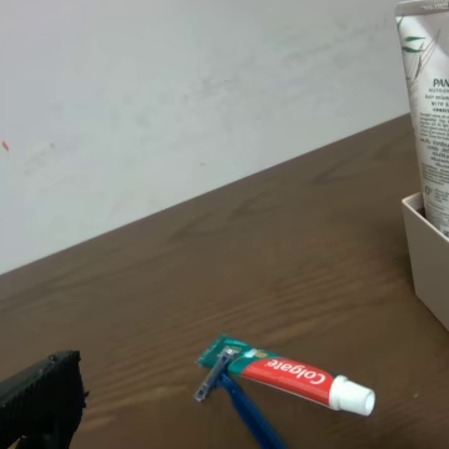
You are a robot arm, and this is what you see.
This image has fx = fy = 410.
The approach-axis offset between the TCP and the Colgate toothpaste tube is fifteen centimetres.
